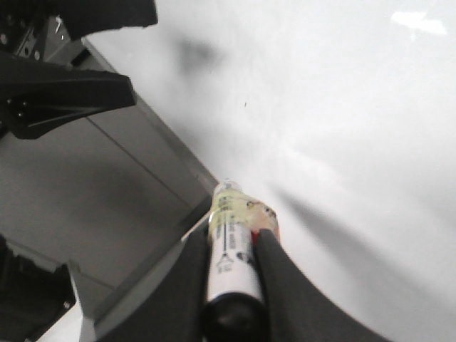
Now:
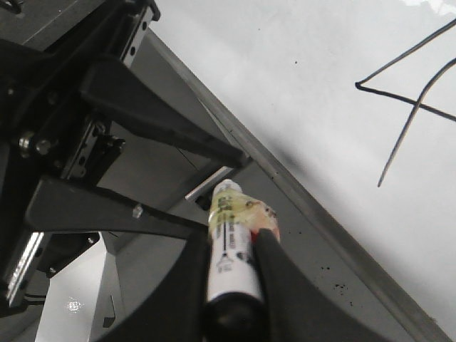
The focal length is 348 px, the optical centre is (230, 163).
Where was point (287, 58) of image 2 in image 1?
[237, 100]
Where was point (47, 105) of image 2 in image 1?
moved
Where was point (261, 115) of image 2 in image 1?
[222, 159]
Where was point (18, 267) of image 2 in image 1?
moved
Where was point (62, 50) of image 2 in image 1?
moved
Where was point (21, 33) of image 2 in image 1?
out of view
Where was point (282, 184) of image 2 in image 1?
hidden
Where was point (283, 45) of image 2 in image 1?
[232, 89]
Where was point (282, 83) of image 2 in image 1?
[236, 126]
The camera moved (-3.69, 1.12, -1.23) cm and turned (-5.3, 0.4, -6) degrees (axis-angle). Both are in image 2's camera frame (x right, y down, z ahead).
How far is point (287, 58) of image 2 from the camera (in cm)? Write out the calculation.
Match in image 1: (237, 100)
Lens distortion: small
Corrected for the turn = (237, 100) rotated by (5.3, -0.4, 6) degrees = (243, 67)
Parallax in x = 243 - 287 = -44 px
Pixels from centre = 243 - 230 = 13 px
Depth = (focal length * move right - pixels from centre * move ahead) / parallax = (348 * (-3.69) - 13 * (-1.23)) / (-44) = (-1284.12 - (-15.99)) / (-44) = -1268.13 / (-44) = 28.8 cm
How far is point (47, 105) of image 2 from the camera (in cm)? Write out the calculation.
Match in image 1: it moved, so can't triangulate
Depth: about 14.3 cm
